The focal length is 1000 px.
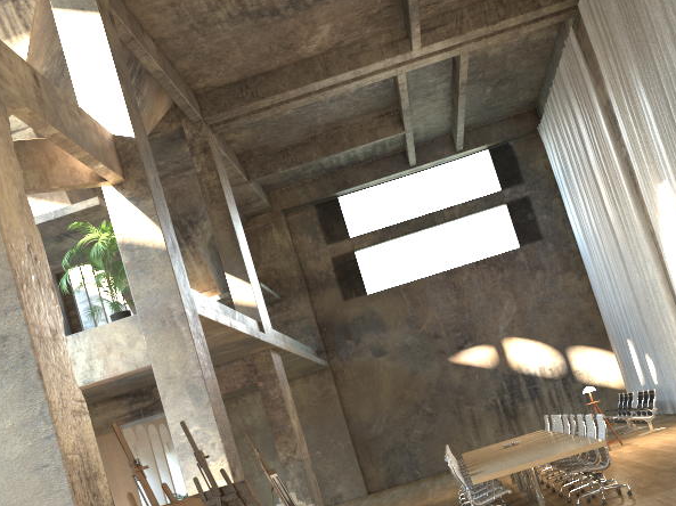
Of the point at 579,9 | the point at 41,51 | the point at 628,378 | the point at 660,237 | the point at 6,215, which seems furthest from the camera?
the point at 628,378

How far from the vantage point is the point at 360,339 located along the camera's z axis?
96.6 feet

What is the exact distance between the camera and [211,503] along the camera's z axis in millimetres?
7808

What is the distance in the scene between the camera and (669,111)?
16.6 meters

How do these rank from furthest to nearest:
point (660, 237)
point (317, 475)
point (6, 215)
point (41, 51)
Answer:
1. point (317, 475)
2. point (660, 237)
3. point (41, 51)
4. point (6, 215)

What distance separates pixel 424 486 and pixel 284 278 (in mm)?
7905

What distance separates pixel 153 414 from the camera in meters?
20.1

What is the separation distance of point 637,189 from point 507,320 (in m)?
8.99

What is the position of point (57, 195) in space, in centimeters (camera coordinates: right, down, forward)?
(-441, -89, 1596)

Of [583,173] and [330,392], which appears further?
[330,392]

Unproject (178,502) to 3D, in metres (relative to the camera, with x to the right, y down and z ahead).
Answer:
(-0.99, 1.55, 6.13)

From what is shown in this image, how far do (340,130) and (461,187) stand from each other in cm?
3274

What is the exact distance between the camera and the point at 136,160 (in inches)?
524

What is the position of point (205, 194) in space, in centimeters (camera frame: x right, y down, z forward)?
(-271, -119, 2076)

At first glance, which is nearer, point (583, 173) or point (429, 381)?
point (583, 173)

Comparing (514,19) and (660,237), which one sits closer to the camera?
(660,237)

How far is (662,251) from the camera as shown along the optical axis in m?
19.5

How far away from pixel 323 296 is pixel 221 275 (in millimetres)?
3207

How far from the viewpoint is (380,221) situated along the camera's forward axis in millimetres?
59045

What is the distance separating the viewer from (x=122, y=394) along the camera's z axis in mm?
20270

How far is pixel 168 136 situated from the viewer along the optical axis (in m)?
21.3

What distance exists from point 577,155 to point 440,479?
895 centimetres

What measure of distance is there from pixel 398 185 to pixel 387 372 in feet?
102
